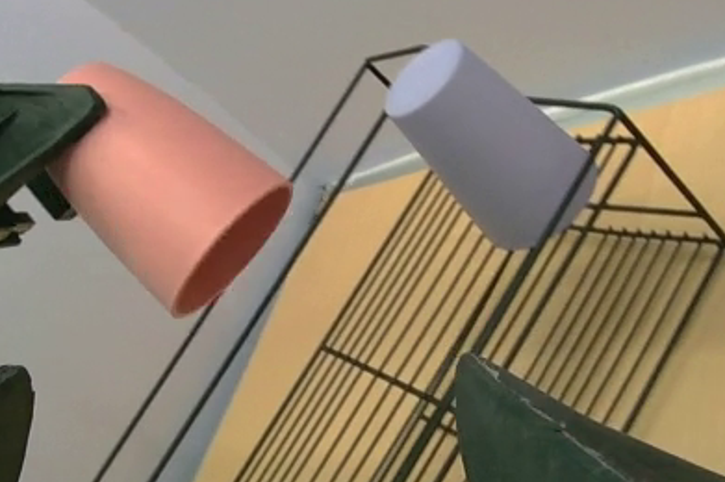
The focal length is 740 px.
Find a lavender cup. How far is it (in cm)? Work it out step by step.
Location: (492, 143)
Edges: (445, 187), (531, 100)
Size in the image = √((531 - 445)² + (187 - 100)²) = 122 px
True size ≈ 7.2 cm
Distance from the camera = focal length · true size / size in the image = 740 · 7.2 / 122 = 43.7 cm
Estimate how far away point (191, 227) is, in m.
0.278
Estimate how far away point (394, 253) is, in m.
0.854
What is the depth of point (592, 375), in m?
0.552
